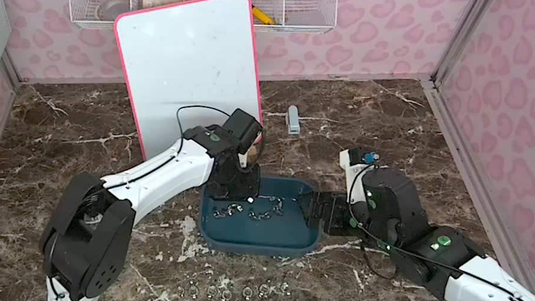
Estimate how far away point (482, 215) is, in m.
0.99
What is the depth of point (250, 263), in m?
0.91
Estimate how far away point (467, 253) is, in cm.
55.4
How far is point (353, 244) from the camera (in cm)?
92.9
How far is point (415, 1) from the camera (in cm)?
108.7
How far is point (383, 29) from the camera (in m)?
1.16
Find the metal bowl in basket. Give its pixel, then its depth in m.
(111, 9), 0.948 m
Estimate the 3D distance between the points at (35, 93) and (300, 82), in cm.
72.7
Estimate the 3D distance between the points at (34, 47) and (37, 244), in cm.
53.5
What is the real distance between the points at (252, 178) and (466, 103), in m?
0.70
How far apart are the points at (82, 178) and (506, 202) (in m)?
0.97
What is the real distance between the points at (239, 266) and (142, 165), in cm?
41.0
